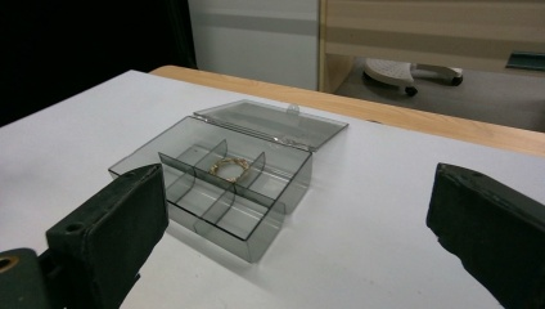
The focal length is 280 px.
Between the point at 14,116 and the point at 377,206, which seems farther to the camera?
the point at 14,116

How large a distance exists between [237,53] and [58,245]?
177.4 cm

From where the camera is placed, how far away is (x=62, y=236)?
0.181 feet

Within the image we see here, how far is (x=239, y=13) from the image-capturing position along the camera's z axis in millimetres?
1551

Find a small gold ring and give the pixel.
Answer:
(229, 168)

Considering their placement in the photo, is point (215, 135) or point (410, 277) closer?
point (410, 277)

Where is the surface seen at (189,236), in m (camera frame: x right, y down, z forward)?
(-0.081, 0.080, 0.274)

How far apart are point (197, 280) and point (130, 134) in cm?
28.4

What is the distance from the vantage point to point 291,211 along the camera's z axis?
28.4 cm

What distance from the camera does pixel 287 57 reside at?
158.0 cm

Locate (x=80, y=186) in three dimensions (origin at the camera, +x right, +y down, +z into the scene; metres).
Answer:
(-0.238, 0.039, 0.344)

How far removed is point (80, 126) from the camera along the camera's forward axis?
0.463 metres

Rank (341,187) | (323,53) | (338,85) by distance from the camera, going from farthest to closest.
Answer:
(338,85)
(323,53)
(341,187)

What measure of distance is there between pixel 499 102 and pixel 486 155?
1685 millimetres

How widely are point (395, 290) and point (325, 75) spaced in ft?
4.952

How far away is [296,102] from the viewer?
513 mm

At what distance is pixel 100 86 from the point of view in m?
0.596

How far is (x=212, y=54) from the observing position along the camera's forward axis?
1790mm
